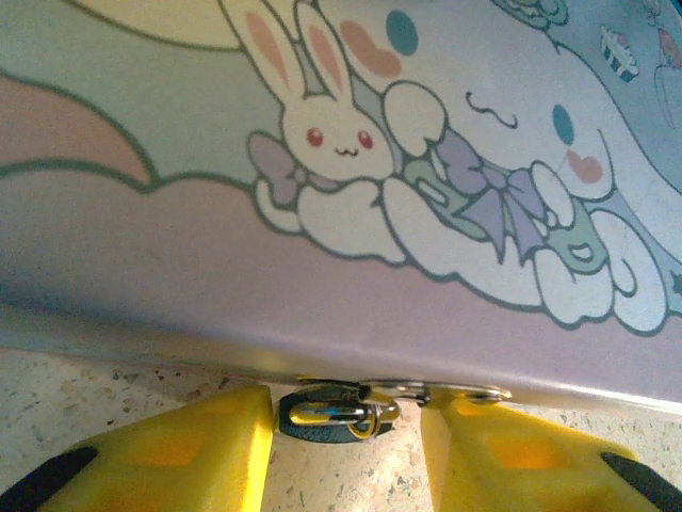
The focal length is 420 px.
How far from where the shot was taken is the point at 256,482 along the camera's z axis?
0.264 ft

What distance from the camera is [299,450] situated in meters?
0.107

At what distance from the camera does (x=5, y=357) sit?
8.4 cm

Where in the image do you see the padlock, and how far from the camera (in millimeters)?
(328, 413), 82 millimeters

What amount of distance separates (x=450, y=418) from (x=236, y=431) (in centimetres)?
3.8

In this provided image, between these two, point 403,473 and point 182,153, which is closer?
point 182,153

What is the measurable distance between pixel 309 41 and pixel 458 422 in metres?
0.064

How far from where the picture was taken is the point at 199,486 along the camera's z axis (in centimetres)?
5.5

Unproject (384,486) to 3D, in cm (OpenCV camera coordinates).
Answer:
(1.2, 6.4, 11.5)

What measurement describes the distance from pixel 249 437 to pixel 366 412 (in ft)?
0.077

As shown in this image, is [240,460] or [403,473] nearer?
[240,460]

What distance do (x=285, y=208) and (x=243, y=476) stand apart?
2.09 inches

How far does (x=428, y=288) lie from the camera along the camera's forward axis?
49 millimetres

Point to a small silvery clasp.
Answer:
[426, 393]

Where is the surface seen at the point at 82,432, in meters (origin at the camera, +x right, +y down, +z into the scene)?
(-0.054, 0.037, 0.086)

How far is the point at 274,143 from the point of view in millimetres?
43

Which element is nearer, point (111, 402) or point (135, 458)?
point (135, 458)

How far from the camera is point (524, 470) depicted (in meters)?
0.059

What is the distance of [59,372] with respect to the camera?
0.286ft
